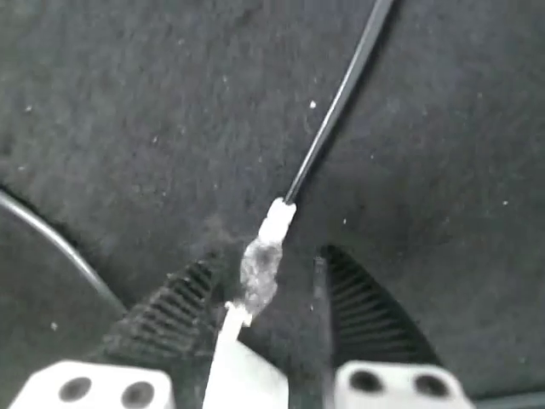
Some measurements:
Q: Where along the depth axis is the surface at (128,183), counting from the camera? Report lengths in mm.
A: 135
Q: From this vantage point, how far off is the surface at (249,87)? Report lengths in mm.
A: 119
Q: What's the distance between the surface at (164,142) and the surface at (249,87)? Report lengths in mm.
A: 34
Q: i need the depth for the surface at (164,142)
Report lengths in mm.
A: 128
Q: Depth of the surface at (348,15) from the viewer? Report lengths in mm.
A: 110
Q: need distance the surface at (192,100) to the surface at (266,146)
Report lengths in mm.
A: 28
